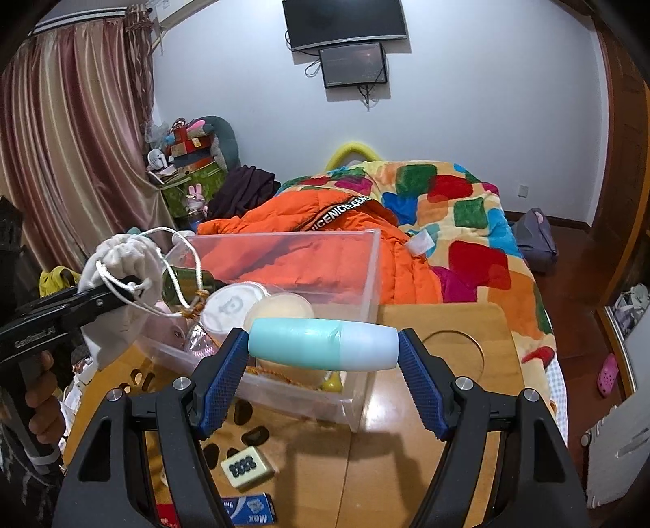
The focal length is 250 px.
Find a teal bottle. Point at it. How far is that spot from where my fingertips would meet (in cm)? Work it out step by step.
Where the fingertips would meet: at (322, 338), depth ≈ 12.9 cm
Teal bottle: at (322, 345), depth ≈ 10.1 cm
Forward = object depth − fingertip depth = 10.1 − 12.9 = -2.8 cm
Right of the fingertips ≈ 0.0 cm
Down from the fingertips ≈ -0.5 cm
Total distance = √(forward² + right² + down²) = √((-2.8)² + 0.0² + (-0.5)²) = 2.8 cm
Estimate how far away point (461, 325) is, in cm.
22.2
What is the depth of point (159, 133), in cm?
153.4
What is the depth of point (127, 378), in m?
0.223
